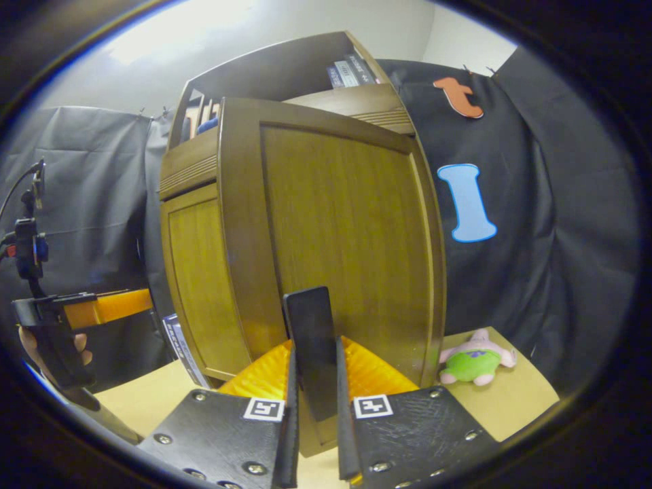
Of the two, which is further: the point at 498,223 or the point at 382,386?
the point at 498,223

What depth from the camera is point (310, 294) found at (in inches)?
5.17

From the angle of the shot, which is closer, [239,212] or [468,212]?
[239,212]

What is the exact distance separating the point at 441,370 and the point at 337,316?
0.490m

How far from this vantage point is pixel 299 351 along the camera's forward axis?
0.123 meters

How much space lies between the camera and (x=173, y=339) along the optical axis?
0.426 m

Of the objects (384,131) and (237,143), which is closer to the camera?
(237,143)

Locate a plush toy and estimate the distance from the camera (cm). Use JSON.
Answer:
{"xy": [476, 358], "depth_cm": 36.0}

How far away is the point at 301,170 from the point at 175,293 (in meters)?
0.443

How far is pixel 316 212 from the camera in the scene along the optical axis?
0.171 meters

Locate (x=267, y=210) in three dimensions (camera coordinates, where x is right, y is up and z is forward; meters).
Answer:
(-0.042, 0.028, 0.152)

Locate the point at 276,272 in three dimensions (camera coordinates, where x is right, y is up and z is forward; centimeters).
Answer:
(-3.7, -2.3, 15.5)

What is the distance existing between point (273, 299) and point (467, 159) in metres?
0.829

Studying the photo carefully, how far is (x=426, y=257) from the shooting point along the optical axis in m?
0.276

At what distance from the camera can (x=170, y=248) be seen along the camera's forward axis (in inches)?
15.40

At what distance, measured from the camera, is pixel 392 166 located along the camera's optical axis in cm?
24.2

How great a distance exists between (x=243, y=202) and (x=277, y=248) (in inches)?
1.80

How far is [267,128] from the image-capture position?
149 mm
